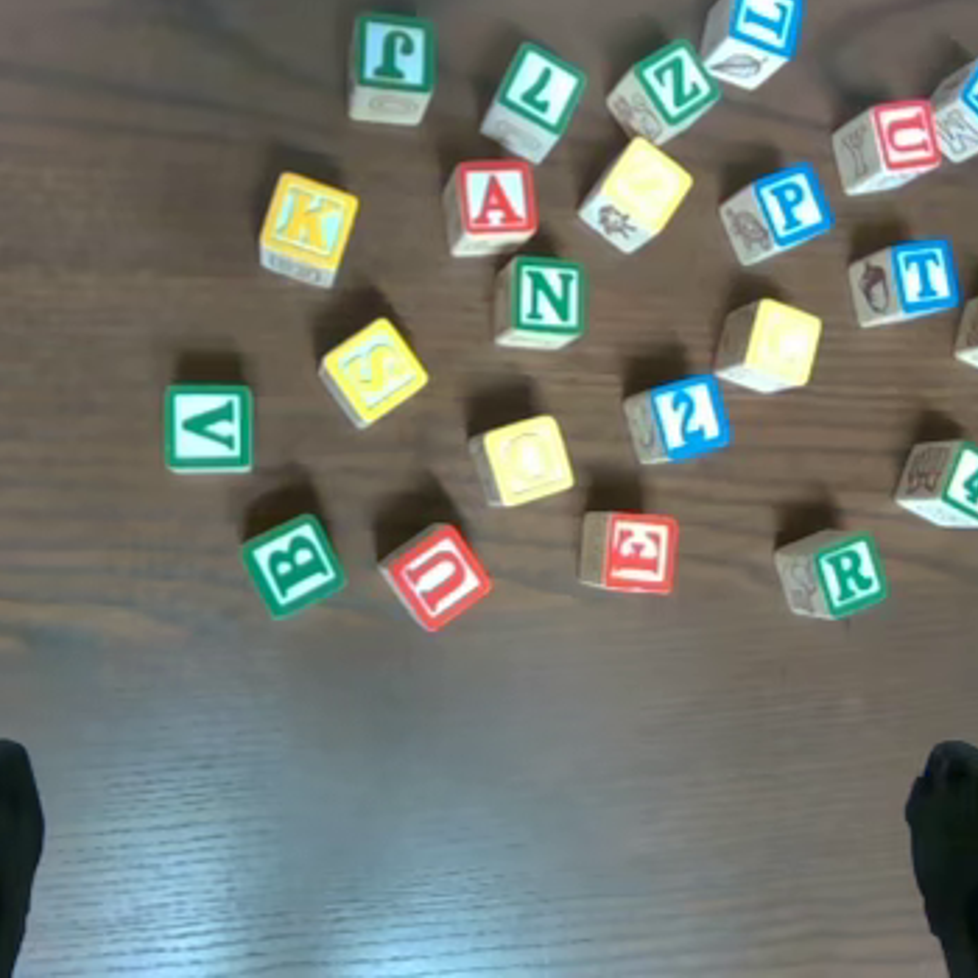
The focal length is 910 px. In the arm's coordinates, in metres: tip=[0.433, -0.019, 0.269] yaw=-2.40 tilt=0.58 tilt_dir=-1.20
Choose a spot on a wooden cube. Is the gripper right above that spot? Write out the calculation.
Wooden cube: at (308, 222)
Spot straight below the gripper: (308, 614)
Offset right in the picture: about -0.005 m
Offset up in the picture: about 0.147 m
Picture right, in the arm's axes = (cos(yaw), sin(yaw)) = (cos(-2.40), sin(-2.40)) = (-0.737, -0.675)
Picture up, in the arm's axes = (-sin(yaw), cos(yaw)) = (0.675, -0.737)
Move = offset right * picture right + offset up * picture up = -0.005 * (-0.737, -0.675) + 0.147 * (0.675, -0.737) = (0.103, -0.105) m
New position = tip + move = (0.433, -0.019) + (0.103, -0.105) = (0.536, -0.124) m
Length of the move = sqrt(0.103^2 + (-0.105)^2) = 0.147 m
Lined up (within 0.02 m)? 0.147 >= 0.02, so no
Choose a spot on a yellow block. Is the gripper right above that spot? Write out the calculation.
Yellow block: at (370, 367)
Spot straight below the gripper: (308, 614)
Offset right in the picture: about 0.019 m
Offset up in the picture: about 0.094 m
Picture right, in the arm's axes = (cos(yaw), sin(yaw)) = (cos(-2.40), sin(-2.40)) = (-0.737, -0.675)
Picture up, in the arm's axes = (-sin(yaw), cos(yaw)) = (0.675, -0.737)
Move = offset right * picture right + offset up * picture up = 0.019 * (-0.737, -0.675) + 0.094 * (0.675, -0.737) = (0.049, -0.082) m
New position = tip + move = (0.433, -0.019) + (0.049, -0.082) = (0.482, -0.101) m
Length of the move = sqrt(0.049^2 + (-0.082)^2) = 0.096 m
Lined up (within 0.02 m)? 0.096 >= 0.02, so no
